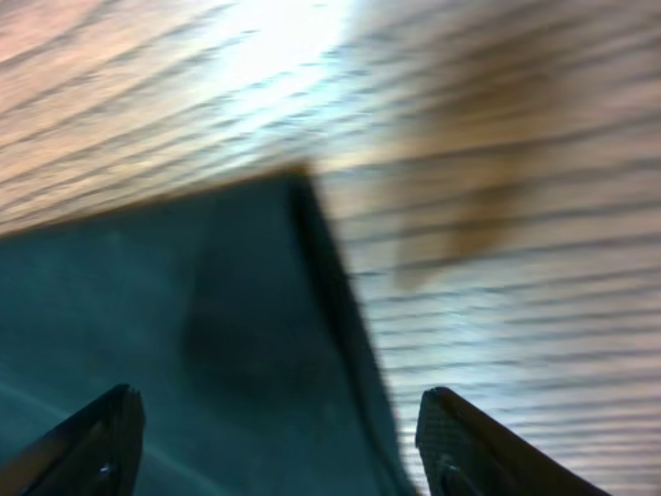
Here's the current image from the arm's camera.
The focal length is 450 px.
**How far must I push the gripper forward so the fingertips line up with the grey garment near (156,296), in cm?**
4.6 cm

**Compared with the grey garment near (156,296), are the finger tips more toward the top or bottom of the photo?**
bottom

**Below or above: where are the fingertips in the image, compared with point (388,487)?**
above

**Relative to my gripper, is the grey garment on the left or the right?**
left

